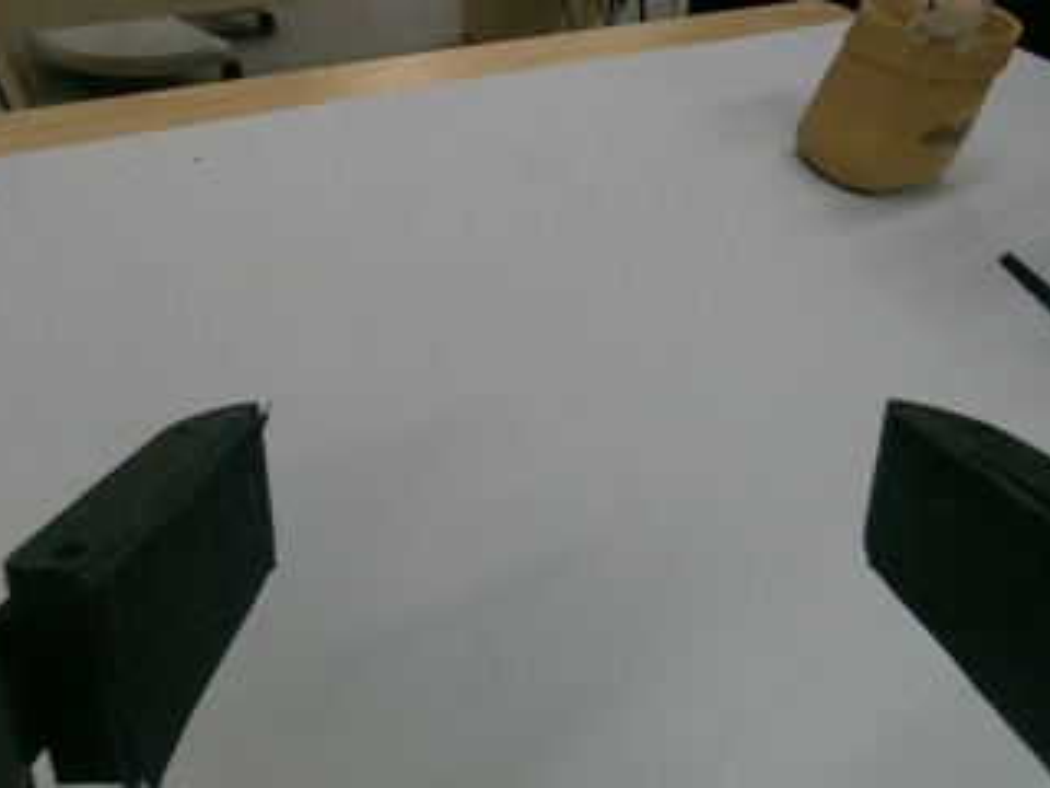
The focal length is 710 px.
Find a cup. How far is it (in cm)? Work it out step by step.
Pixel: (903, 113)
Edge pixels: (837, 54), (972, 123)
Apparent size = sqrt((972 - 837)^2 + (123 - 54)^2) = 152 px
Actual size: about 7.3 cm
Distance from the camera = focal length * actual size / apparent size = 710 * 7.3 / 152 = 34.1 cm
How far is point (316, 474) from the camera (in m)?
0.222
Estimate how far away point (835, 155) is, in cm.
36.3
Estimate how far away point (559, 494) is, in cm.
22.3
